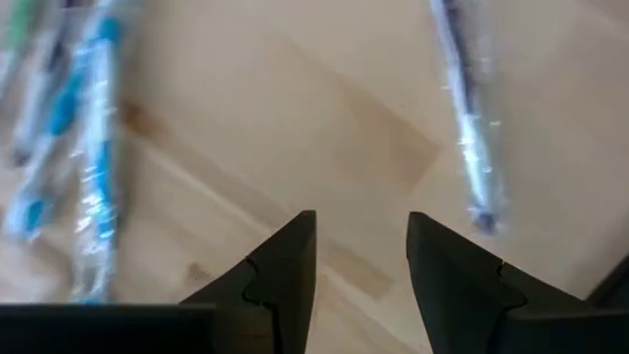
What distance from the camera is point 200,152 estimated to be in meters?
0.208

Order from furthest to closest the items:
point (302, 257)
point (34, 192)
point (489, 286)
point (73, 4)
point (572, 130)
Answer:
point (34, 192) > point (73, 4) > point (572, 130) > point (302, 257) > point (489, 286)

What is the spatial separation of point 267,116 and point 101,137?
0.289ft

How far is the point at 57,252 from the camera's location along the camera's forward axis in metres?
0.233

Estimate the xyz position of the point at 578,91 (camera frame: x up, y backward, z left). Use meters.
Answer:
(0.041, -0.173, -0.127)

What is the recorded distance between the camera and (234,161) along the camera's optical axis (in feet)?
0.675

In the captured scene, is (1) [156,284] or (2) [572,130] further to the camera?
(1) [156,284]

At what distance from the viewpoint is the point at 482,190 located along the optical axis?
18.5cm

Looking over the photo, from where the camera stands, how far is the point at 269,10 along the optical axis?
7.45 inches

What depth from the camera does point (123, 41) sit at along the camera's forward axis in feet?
0.657

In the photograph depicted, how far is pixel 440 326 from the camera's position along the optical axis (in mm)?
81

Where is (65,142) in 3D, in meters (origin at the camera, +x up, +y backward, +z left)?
(0.020, -0.218, 0.142)

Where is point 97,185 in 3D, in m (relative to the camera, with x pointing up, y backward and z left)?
(-0.005, -0.207, 0.117)

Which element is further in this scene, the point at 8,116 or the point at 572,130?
the point at 8,116

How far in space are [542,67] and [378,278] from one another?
13.5 centimetres

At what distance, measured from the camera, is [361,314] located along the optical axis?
209 millimetres

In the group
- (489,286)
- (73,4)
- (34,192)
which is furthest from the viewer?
(34,192)

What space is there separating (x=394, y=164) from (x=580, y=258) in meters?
0.106

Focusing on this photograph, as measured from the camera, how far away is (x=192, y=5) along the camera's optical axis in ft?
0.636

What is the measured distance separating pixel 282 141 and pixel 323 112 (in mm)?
27

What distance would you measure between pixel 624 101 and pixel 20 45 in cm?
31.8

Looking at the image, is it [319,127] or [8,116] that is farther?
[8,116]

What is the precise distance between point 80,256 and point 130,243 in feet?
0.114
